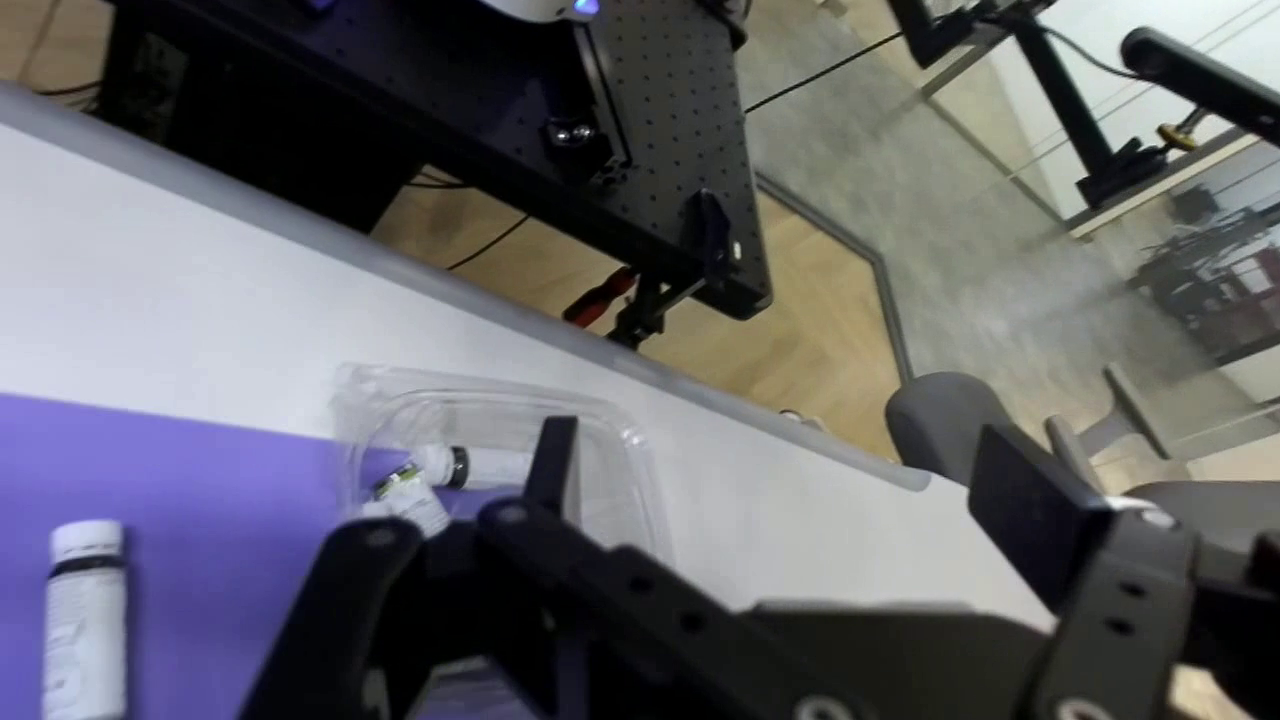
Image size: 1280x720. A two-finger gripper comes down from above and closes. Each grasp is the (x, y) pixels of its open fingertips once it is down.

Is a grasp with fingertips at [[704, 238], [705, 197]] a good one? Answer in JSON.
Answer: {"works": false, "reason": "finger_hits_object"}

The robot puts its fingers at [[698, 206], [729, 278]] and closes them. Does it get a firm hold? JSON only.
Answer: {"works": false, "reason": "finger_hits_object"}

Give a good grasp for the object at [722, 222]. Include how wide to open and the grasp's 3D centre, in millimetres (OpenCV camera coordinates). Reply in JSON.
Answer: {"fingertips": [[682, 216], [743, 266]], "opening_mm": 68, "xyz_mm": [56, -98, 592]}

